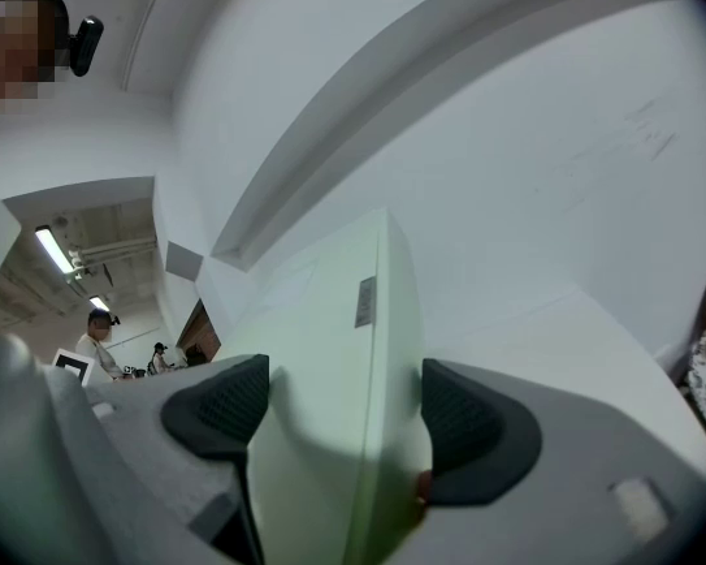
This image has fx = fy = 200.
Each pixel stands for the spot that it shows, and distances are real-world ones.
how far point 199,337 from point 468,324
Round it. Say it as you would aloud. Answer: three hundred twenty-six centimetres
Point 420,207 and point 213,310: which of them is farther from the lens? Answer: point 213,310
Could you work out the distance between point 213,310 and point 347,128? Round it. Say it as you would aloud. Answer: one hundred twenty centimetres
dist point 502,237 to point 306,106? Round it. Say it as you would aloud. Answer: sixty centimetres
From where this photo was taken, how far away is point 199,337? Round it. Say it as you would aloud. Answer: two hundred forty centimetres
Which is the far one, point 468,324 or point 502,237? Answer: point 468,324
